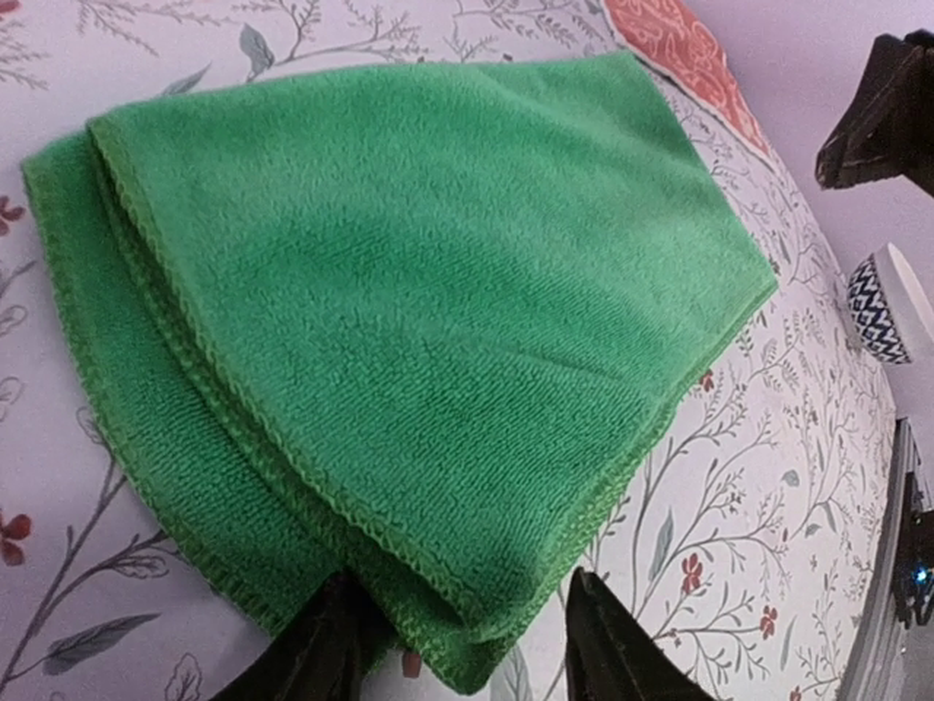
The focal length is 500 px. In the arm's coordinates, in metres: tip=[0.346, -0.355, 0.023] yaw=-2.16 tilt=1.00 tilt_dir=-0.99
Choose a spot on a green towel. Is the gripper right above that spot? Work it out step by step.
Green towel: at (390, 314)
Spot straight below the gripper: (464, 595)
Gap right in the picture ≈ -0.018 m
Gap up in the picture ≈ 0.063 m
Picture right, in the arm's axes = (cos(yaw), sin(yaw)) = (cos(-2.16), sin(-2.16)) = (-0.556, -0.831)
Picture up, in the arm's axes = (-sin(yaw), cos(yaw)) = (0.831, -0.556)
Move = gap right · picture right + gap up · picture up = -0.018 · (-0.556, -0.831) + 0.063 · (0.831, -0.556) = (0.062, -0.020) m
New position = tip + move = (0.346, -0.355) + (0.062, -0.020) = (0.408, -0.375) m
Length of the move = √(0.062² + (-0.020)²) = 0.065 m
Lined up (within 0.02 m)? 0.065 ≥ 0.02, so no
